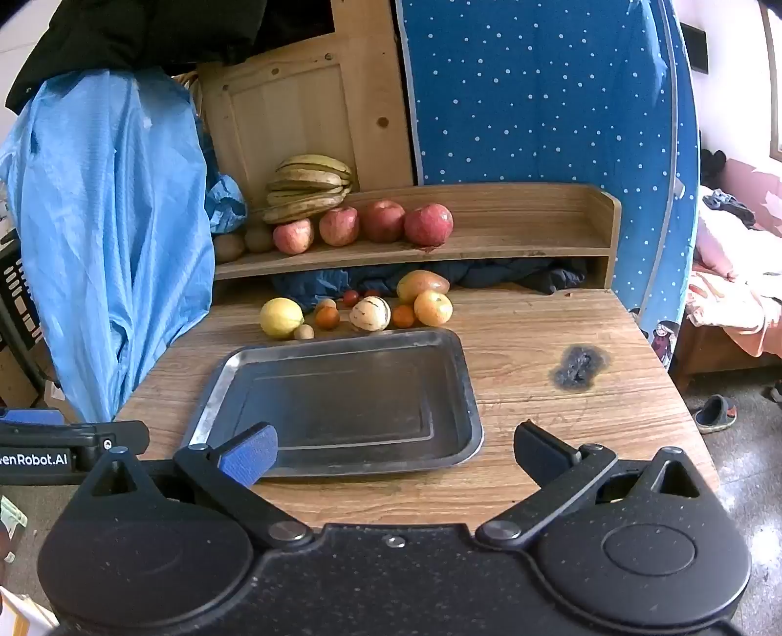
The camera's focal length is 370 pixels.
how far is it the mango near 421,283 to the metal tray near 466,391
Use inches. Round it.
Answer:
about 7 in
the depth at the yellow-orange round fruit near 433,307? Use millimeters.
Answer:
about 449 mm
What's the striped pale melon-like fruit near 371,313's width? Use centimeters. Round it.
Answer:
about 5 cm
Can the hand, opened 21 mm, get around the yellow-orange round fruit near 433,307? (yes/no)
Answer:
no
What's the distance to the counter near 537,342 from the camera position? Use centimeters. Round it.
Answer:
about 42 cm
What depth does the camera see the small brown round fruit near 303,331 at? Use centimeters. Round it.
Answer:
about 47 cm
